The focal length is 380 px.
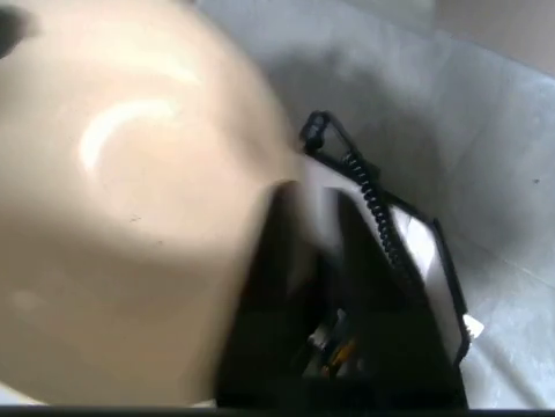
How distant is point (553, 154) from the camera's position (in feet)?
1.85

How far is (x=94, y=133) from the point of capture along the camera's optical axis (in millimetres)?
170

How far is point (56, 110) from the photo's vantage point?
0.16 m

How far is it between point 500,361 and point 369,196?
0.47 m

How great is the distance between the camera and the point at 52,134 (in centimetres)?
16.7

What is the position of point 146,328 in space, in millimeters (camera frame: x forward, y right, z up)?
(167, -57, -52)

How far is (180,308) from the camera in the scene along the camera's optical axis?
6.75 inches

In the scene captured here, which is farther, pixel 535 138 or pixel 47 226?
pixel 535 138

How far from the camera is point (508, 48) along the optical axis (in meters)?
0.47

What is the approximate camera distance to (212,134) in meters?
0.16

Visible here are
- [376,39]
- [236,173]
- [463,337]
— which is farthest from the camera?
[376,39]

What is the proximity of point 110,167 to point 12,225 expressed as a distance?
1.89 inches

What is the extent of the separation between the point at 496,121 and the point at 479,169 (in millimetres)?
79

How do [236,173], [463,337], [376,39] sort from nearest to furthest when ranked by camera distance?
[236,173], [463,337], [376,39]

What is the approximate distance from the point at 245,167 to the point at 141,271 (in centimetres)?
7.1

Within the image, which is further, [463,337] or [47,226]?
[463,337]

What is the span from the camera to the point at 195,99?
15.8 cm

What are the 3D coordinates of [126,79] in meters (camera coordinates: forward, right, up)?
(0.161, -0.064, 0.054)

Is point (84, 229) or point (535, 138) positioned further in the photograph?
point (535, 138)

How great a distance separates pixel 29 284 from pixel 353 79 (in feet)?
1.95

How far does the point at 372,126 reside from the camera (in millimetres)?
656

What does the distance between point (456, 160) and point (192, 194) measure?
1.841 feet

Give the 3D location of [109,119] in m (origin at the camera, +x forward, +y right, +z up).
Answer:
(0.167, -0.074, 0.039)
